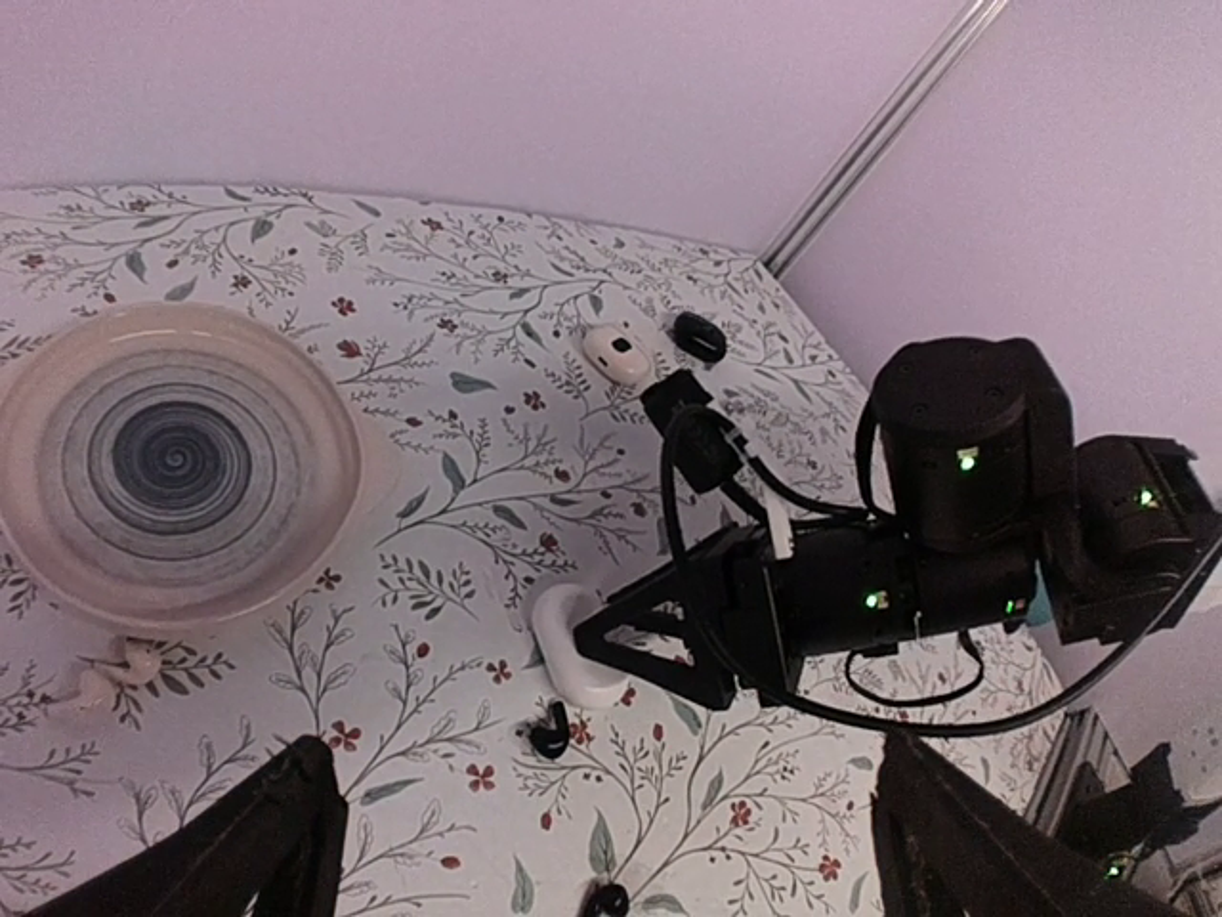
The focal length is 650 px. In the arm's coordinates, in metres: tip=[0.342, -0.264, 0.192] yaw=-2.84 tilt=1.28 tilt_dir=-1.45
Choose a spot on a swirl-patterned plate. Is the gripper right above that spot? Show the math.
Swirl-patterned plate: pixel (180, 449)
Spot straight below the gripper: (368, 872)
Offset right in the picture ≈ -0.132 m
Offset up in the picture ≈ 0.158 m
Picture right, in the arm's axes = (cos(yaw), sin(yaw)) = (cos(-2.84), sin(-2.84)) = (-0.955, -0.297)
Picture up, in the arm's axes = (-sin(yaw), cos(yaw)) = (0.297, -0.955)
Move = offset right × picture right + offset up × picture up = -0.132 × (-0.955, -0.297) + 0.158 × (0.297, -0.955) = (0.173, -0.112) m
Target = tip + move = (0.342, -0.264) + (0.173, -0.112) = (0.515, -0.376) m
Length of the move = √(0.173² + (-0.112)²) = 0.206 m
Lined up (within 0.02 m)? 0.206 ≥ 0.02, so no
